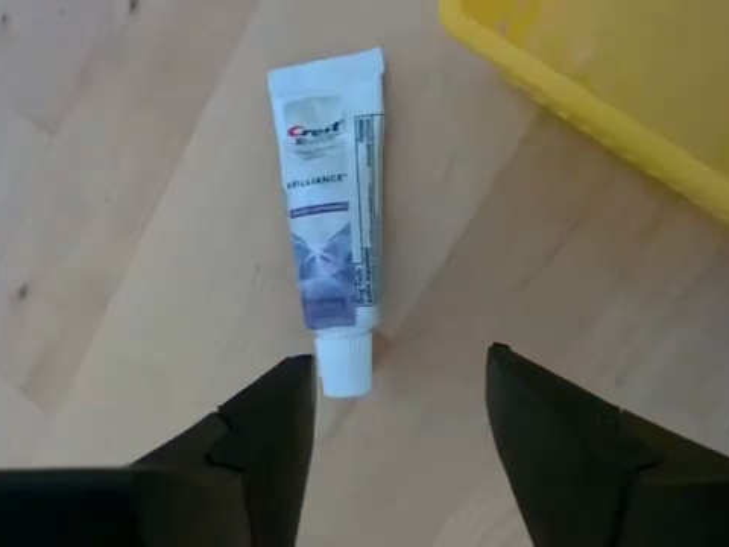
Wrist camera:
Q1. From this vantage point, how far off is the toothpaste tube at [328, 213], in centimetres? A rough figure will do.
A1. 14 cm

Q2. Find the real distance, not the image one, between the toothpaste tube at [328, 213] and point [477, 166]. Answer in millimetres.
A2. 47 mm

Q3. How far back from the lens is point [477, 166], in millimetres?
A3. 147 mm

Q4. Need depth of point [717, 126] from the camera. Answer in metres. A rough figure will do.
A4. 0.13 m

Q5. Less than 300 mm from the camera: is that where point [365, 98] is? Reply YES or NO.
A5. YES

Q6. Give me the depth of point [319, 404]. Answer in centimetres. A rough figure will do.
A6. 16 cm

